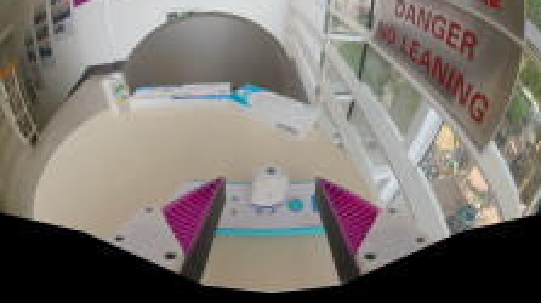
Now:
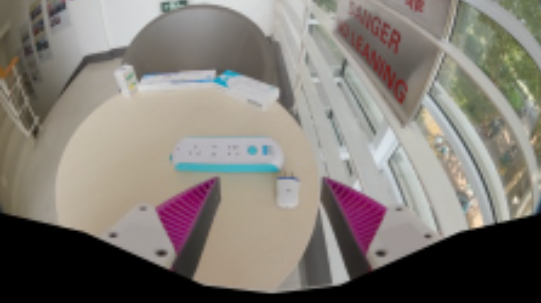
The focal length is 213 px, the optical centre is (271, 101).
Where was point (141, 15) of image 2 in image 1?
[147, 27]
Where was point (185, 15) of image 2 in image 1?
[192, 23]
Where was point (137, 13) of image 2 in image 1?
[142, 24]
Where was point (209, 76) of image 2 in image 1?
[223, 91]
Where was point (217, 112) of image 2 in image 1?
[234, 140]
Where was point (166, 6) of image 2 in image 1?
[173, 17]
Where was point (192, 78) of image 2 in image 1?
[200, 93]
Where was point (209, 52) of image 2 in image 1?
[220, 65]
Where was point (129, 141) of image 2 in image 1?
[113, 175]
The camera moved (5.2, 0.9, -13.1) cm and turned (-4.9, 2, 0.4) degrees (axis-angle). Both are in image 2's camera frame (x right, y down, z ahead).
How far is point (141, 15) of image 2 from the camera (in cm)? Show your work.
Match in image 1: (147, 27)
Lens distortion: too large to triangulate
Depth ~ 202.0 cm
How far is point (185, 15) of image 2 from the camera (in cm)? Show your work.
Match in image 1: (192, 23)
Lens distortion: too large to triangulate
Depth ~ 102.6 cm
